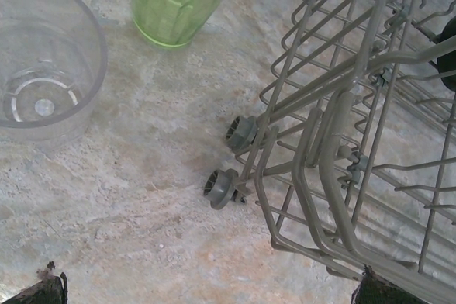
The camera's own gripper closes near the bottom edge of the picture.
(1) whats the distance to the green tumbler from the gripper fingers
Answer in a sentence.
Solution: It's 20.9 centimetres.
